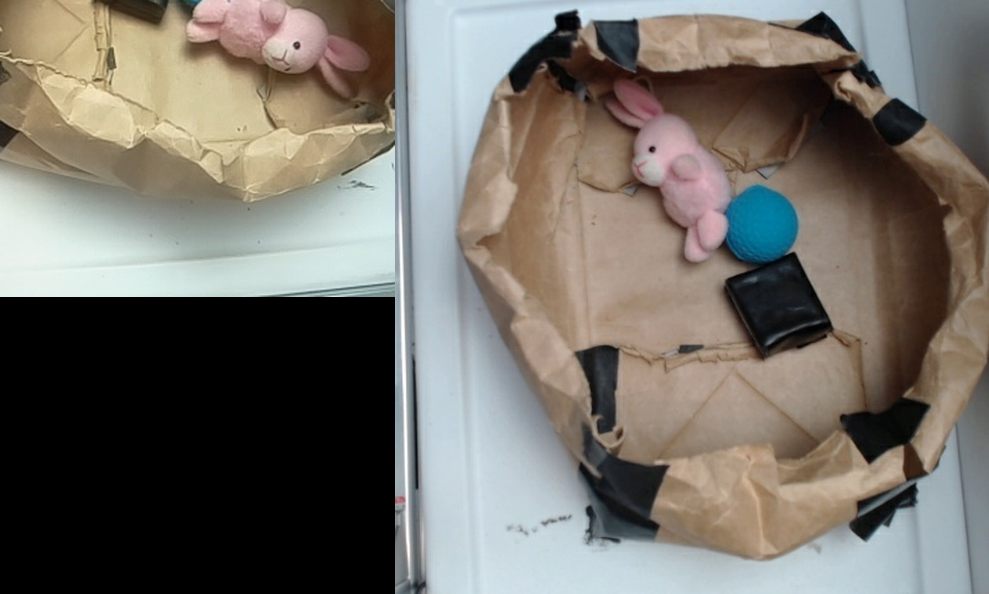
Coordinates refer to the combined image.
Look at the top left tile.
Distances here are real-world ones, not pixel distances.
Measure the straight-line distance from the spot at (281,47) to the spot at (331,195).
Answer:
10.7 centimeters
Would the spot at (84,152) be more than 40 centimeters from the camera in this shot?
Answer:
nope
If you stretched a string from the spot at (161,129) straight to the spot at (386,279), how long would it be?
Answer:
22.3 centimeters
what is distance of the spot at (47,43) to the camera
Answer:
29.9 centimeters
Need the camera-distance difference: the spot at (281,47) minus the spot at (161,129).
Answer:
10.4 centimeters
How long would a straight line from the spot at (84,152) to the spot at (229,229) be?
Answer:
15.0 centimeters
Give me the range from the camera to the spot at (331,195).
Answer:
33.1 centimeters
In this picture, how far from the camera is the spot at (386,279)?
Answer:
33.0 centimeters
